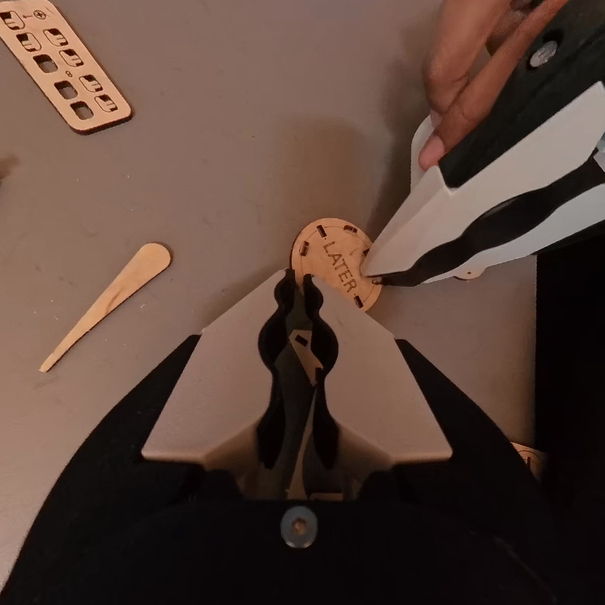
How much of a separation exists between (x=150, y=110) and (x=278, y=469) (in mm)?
165

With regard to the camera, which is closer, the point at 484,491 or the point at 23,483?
the point at 484,491

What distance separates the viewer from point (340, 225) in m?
0.17

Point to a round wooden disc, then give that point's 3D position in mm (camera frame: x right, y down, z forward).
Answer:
(332, 256), at (15, -23, 162)

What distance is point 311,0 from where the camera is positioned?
192mm

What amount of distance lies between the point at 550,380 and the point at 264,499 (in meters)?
0.19

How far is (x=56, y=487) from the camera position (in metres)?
0.06

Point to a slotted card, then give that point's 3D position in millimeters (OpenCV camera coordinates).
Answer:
[56, 63], at (-96, -93, 127)

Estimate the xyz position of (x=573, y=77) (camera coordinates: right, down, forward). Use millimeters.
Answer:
(65, -54, 77)

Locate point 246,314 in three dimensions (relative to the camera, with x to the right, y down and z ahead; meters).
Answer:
(-0.019, 0.004, 0.107)

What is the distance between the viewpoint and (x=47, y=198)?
0.12m

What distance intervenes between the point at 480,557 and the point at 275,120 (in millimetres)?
183

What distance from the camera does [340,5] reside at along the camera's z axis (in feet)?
0.66

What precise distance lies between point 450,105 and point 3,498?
20.2 cm

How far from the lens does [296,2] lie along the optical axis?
18.7 cm

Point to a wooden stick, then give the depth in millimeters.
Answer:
[111, 301], 119 millimeters

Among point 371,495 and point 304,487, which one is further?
point 304,487

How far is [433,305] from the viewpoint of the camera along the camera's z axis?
18.5 cm

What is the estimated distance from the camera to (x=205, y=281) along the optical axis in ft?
0.45

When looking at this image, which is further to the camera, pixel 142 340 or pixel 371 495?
pixel 142 340

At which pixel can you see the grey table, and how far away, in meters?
(193,137), 0.147 meters
